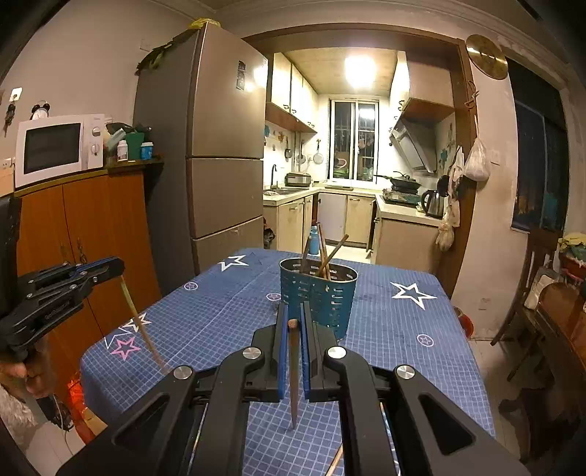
1. How do point (374, 347) and point (144, 95) compare, which is closer to the camera?
point (374, 347)
2. How far away from the viewer does point (391, 293) sit?
59.9 centimetres
3. How far from the camera would you say point (419, 228) is?
143.2 centimetres
4. Could you work out the distance between point (144, 95) and point (177, 357)?
132.6 centimetres
5. Work out whether point (364, 99) or point (177, 357) is the more distant one.
point (364, 99)
6. Can you measure point (374, 140) to point (374, 347)?
348.9 centimetres
